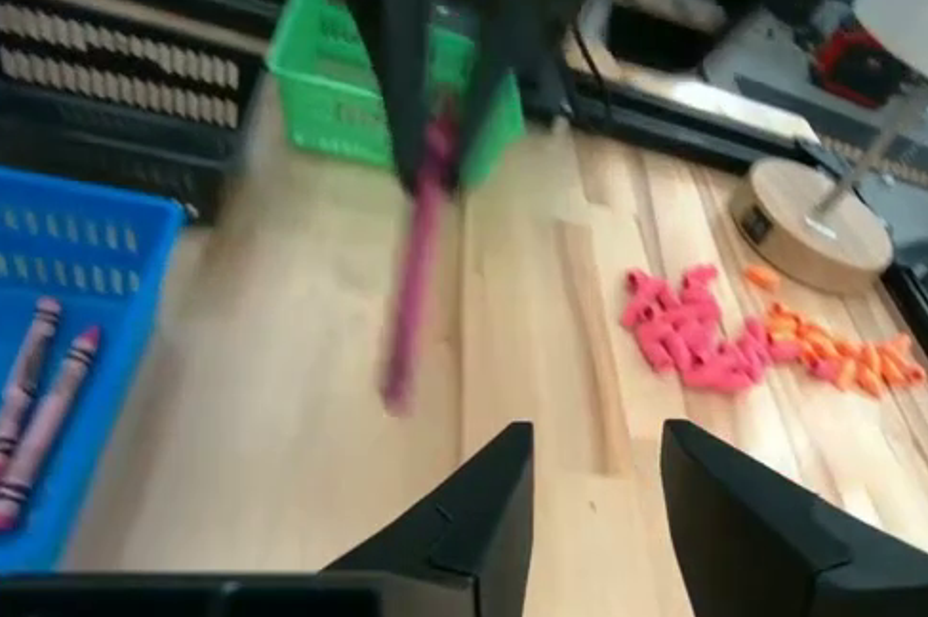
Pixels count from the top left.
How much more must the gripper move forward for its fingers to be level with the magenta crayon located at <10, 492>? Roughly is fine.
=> 8 cm in the pointing direction.
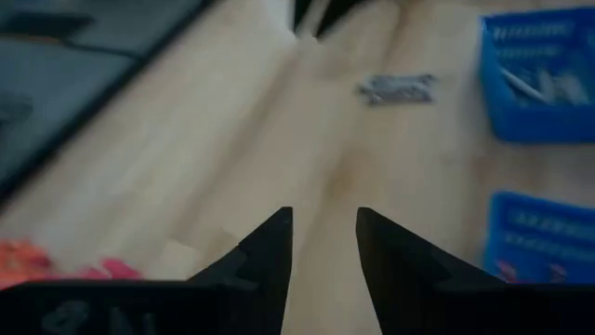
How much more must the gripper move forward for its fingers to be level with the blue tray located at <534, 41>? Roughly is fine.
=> 28 cm in the pointing direction.
